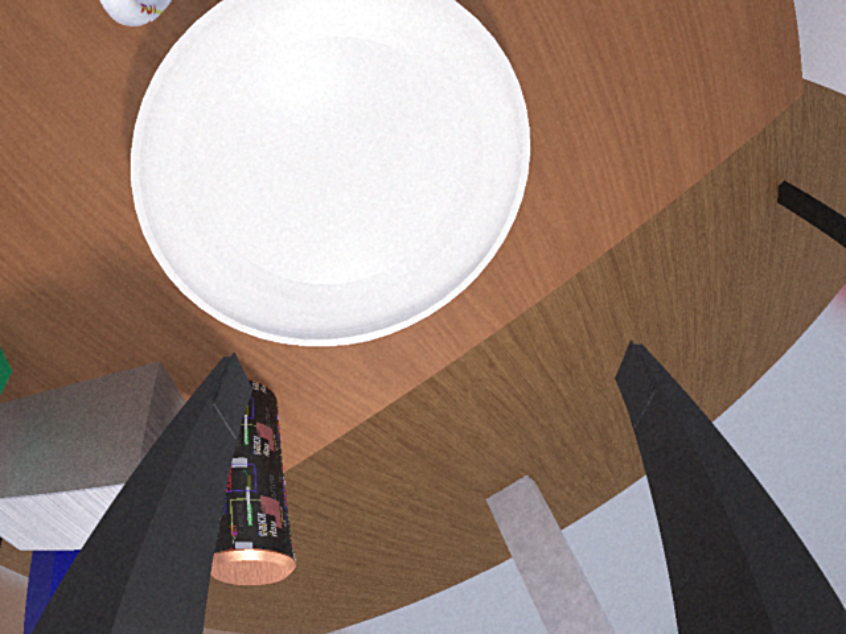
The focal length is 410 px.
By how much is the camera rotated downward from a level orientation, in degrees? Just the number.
49

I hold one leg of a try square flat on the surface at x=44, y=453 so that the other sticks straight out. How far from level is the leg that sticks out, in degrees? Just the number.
0

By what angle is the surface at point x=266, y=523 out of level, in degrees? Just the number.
90

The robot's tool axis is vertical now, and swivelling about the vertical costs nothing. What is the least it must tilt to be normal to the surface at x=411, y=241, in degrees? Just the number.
0

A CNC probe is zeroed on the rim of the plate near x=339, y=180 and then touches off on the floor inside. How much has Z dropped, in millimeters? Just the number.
19

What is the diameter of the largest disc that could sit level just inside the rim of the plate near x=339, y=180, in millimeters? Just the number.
196

